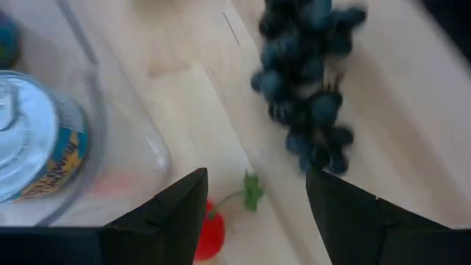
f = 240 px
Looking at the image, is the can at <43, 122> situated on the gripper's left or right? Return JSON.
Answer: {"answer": "left"}
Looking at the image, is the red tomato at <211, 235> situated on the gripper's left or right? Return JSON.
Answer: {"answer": "left"}
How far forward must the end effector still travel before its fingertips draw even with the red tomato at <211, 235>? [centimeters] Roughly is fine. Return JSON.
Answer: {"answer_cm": 2}
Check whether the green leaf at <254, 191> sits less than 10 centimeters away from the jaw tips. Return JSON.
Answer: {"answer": true}
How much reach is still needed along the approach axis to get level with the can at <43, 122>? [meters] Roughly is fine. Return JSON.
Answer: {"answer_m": 0.04}
